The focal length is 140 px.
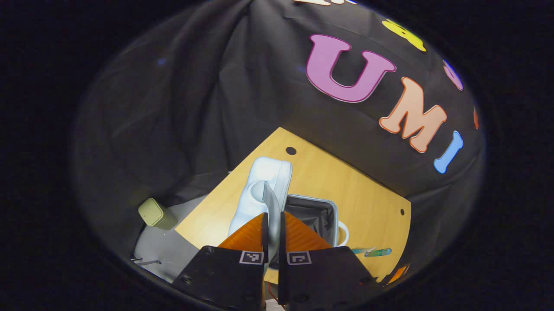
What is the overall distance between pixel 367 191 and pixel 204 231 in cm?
57.5

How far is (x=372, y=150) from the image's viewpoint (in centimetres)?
39.8

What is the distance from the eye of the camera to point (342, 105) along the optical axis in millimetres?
353

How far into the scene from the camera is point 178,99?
0.408 meters

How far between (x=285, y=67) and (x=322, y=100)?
16.7cm

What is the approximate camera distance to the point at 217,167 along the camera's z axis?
867 millimetres

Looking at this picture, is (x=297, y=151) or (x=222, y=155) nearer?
(x=297, y=151)

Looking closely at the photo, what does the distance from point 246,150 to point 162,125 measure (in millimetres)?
488

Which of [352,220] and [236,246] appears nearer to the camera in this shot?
[236,246]

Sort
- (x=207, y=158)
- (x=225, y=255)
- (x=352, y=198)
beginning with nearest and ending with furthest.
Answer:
(x=225, y=255) → (x=352, y=198) → (x=207, y=158)

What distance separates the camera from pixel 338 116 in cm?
39.1

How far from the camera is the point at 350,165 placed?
20.52 inches

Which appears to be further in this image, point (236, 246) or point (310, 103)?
point (310, 103)

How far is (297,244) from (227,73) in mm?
638

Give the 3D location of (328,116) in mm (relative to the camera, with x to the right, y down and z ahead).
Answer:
(168, -149, 411)

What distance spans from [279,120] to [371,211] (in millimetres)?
550

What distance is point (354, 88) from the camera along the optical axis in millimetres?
282

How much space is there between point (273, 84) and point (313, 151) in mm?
329

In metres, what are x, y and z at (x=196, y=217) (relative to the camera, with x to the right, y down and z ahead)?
(-0.207, 0.178, 0.281)

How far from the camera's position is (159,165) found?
514 mm

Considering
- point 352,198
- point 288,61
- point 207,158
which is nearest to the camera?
point 288,61

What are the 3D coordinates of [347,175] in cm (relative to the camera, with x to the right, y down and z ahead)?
(27.4, 8.0, 48.6)

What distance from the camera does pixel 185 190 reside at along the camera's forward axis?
77.2 centimetres
